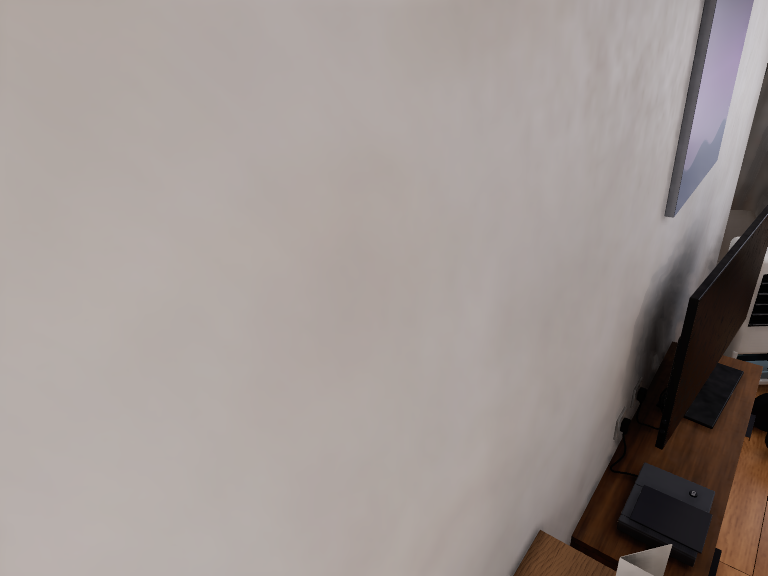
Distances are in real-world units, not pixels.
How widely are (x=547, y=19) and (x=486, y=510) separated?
72.7cm

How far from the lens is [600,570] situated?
105.9 cm

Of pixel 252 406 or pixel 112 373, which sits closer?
pixel 112 373

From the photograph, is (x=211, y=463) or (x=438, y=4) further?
(x=438, y=4)

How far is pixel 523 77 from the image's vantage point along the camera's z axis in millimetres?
568

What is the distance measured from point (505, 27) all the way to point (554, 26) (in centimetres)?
12.4

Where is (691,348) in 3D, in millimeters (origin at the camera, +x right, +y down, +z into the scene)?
(899, 177, 1470)

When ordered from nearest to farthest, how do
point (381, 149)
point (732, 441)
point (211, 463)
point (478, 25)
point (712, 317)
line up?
1. point (211, 463)
2. point (381, 149)
3. point (478, 25)
4. point (712, 317)
5. point (732, 441)

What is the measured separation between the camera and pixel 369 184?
409mm

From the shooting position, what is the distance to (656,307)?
5.527 ft

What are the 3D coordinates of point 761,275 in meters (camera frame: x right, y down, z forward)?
(1.742, -0.058, 2.320)

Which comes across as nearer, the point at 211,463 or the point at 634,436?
the point at 211,463

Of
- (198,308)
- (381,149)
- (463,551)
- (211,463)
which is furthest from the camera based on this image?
(463,551)

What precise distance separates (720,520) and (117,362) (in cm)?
177.5

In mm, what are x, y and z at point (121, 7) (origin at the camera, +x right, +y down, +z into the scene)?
(-125, -134, 240)

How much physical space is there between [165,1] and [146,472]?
0.882 ft

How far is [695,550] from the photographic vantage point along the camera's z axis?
1.354 metres

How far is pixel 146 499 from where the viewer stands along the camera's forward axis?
318mm

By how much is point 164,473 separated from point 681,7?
1218 mm

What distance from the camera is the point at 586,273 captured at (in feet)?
3.118

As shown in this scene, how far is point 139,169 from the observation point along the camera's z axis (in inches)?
10.42

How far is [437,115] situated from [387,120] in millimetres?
72

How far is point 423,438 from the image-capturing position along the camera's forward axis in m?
0.594
